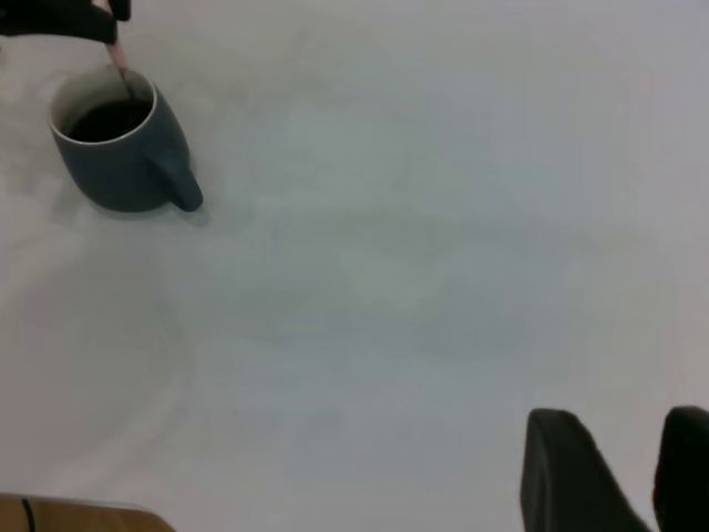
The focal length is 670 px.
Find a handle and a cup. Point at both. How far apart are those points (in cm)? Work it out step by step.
Handle: pixel (175, 180), depth ~ 54.5 cm
Cup: pixel (134, 172), depth ~ 53.9 cm
Offset in the image plane ~ 3.1 cm
Depth offset = 54.5 - 53.9 = 0.6 cm
Distance = sqrt(offset in the image plane**2 + depth offset**2) = sqrt(3.1**2 + 0.6**2) = 3.2 cm
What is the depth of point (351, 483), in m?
0.470
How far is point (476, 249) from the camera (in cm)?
56.9
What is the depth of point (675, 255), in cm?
56.9
